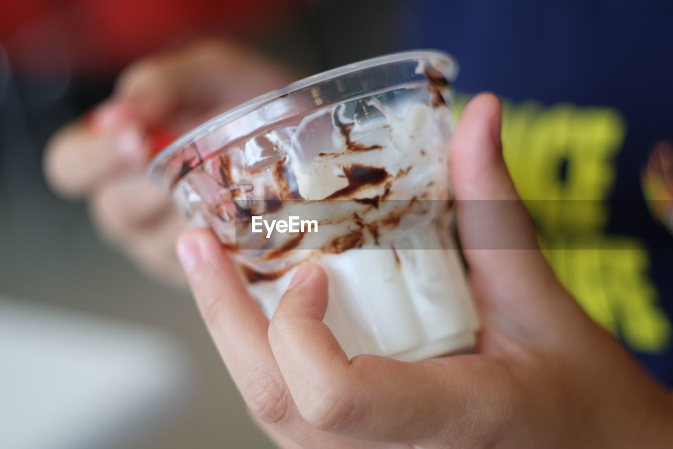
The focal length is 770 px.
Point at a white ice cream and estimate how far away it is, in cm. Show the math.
Pixel: (388, 269)
Edge pixels: (370, 106), (408, 359)
Size in pixels = √((408 − 370)² + (359 − 106)²) = 256 px
Physical size ≈ 6.3 cm
Depth = focal length × physical size / size in pixels = 770 × 6.3 / 256 = 18.9 cm
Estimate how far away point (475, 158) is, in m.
0.184
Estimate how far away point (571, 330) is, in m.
0.191
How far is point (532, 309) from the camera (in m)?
0.192
